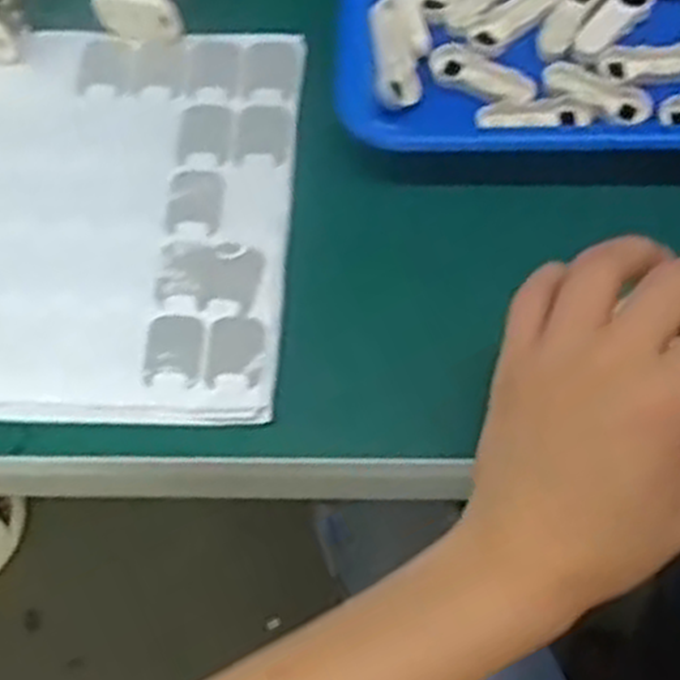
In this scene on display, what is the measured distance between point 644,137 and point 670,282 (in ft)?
0.448

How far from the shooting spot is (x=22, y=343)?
44.5 cm

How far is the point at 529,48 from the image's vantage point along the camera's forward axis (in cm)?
49.0

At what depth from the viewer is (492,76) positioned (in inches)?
19.06

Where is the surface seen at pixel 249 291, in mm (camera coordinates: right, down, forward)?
(-39, -20, 452)

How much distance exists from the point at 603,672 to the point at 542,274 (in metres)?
0.709

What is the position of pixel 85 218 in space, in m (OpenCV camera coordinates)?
(-0.114, -0.053, 0.471)

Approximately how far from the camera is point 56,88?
19.81 inches

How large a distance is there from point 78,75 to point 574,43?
235mm

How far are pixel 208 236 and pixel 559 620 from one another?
23.5 centimetres

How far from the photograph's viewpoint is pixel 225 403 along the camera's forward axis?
43.0cm

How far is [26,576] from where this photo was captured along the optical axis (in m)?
1.122

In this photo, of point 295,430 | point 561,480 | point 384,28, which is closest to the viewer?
point 561,480

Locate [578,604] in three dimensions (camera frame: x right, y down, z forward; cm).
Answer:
(7.9, 8.8, 32.7)

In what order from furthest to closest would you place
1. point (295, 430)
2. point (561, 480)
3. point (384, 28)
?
point (384, 28), point (295, 430), point (561, 480)

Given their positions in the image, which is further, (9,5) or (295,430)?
(9,5)

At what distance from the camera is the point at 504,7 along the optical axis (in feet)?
1.637

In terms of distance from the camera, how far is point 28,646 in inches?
44.05

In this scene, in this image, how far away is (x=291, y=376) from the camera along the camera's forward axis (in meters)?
0.438

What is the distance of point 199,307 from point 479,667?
8.07 inches

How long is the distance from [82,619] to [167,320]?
768 millimetres

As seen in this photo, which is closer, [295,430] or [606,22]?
[295,430]
